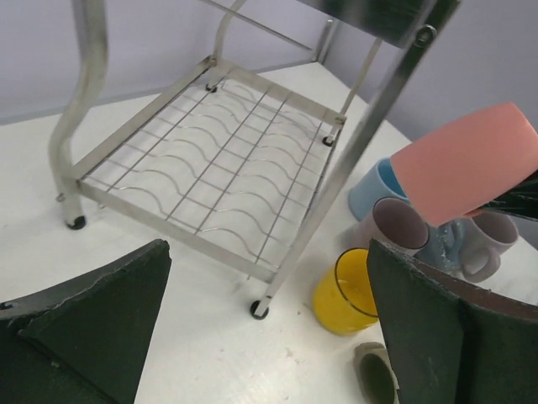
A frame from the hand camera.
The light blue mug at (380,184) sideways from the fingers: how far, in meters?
0.166 m right
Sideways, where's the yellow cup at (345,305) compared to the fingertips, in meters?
0.083 m right
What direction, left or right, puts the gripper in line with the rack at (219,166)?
left
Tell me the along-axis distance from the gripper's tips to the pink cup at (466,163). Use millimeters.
119 mm
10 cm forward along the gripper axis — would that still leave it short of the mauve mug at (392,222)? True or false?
true
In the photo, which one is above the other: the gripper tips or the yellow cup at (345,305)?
the gripper tips
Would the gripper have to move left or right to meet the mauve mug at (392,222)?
right
